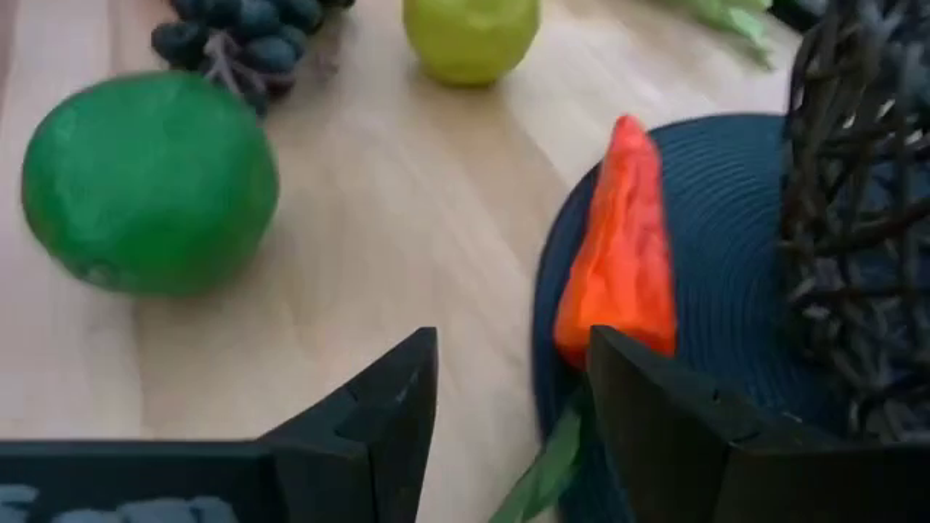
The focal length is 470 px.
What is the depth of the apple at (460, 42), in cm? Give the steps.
Real span ≈ 6.5 cm
Opposite edges: (410, 42), (531, 42)
Span in pixels = 531 − 410 = 121 px
Distance from the camera = focal length × real span / span in pixels = 470 × 6.5 / 121 = 25.2 cm
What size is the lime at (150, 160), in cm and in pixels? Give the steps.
Real span ≈ 6.8 cm
Opposite edges: (150, 73), (150, 294)
Span in pixels = 294 − 73 = 221 px
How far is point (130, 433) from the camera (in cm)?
13.9
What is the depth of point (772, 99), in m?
0.32
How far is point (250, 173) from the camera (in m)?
0.15
